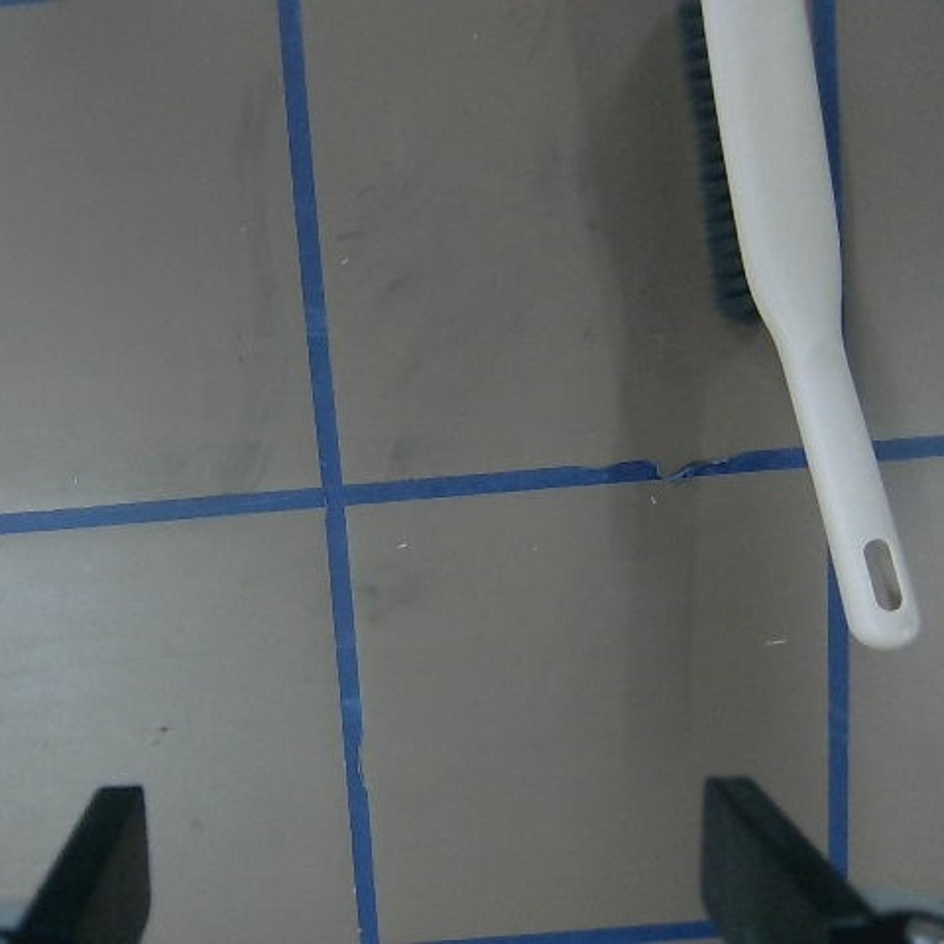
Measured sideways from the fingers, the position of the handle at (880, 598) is 0.19 meters right.
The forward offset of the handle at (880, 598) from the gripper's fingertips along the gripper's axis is 0.19 meters.
